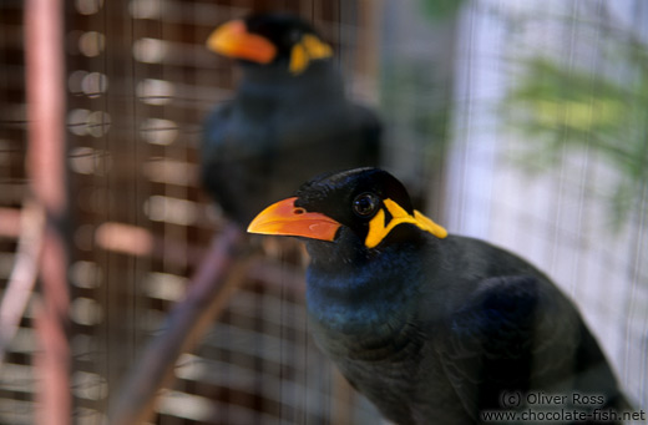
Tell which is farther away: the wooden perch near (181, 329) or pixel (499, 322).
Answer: It would be the wooden perch near (181, 329).
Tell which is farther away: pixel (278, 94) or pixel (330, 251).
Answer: It would be pixel (278, 94).
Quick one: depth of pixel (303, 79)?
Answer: Roughly 0.557m.
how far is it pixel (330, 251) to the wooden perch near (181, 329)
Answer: Approximately 0.312m.
